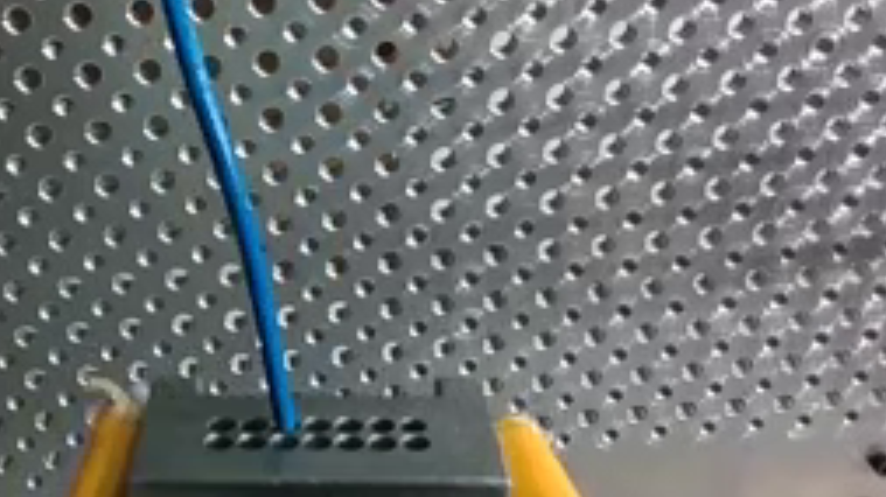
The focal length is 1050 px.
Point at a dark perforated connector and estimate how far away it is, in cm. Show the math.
Position in the image: (320, 439)
Endpoints: (131, 469), (502, 469)
Size in the image = 502 - 131 = 371 px
Physical size ≈ 4.0 cm
Depth = focal length × physical size / size in the image = 1050 × 4.0 / 371 = 11.3 cm
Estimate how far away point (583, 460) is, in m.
0.445
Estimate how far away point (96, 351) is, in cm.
40.8
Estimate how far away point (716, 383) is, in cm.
43.2
